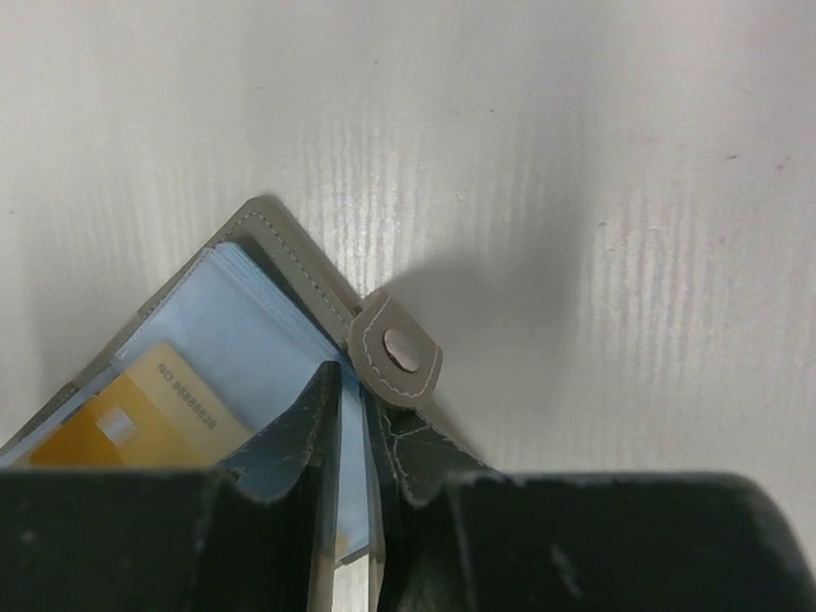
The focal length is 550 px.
Input: If you were moving the wallet located at (203, 369) instead, would you move it right or left, as the camera sees it, to put it dead centre?
Output: Right
Input: If this photo were rotated 180 degrees, which side would the wallet located at (203, 369) be on, right or left?
Output: Right
